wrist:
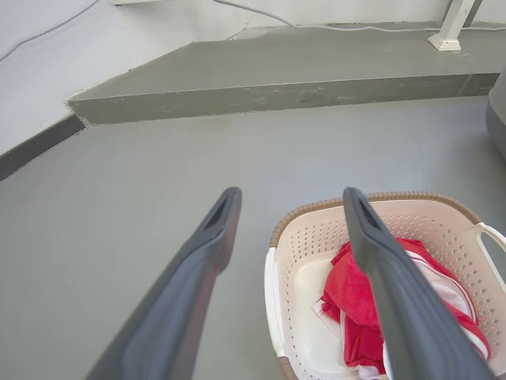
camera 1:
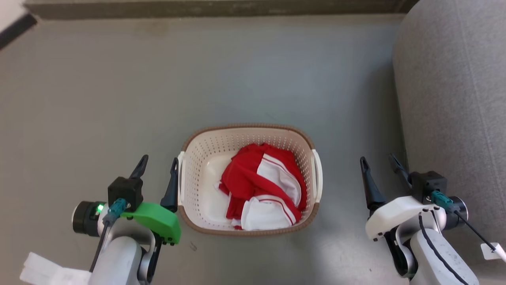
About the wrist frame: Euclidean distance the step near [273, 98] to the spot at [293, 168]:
20.3 centimetres
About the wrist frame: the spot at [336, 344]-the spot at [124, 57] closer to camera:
The spot at [336, 344]
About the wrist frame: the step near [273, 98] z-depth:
63.3 centimetres
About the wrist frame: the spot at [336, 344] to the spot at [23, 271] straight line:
53.9 centimetres
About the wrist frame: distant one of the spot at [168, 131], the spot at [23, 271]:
The spot at [168, 131]
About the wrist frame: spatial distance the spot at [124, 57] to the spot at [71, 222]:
41.5 centimetres
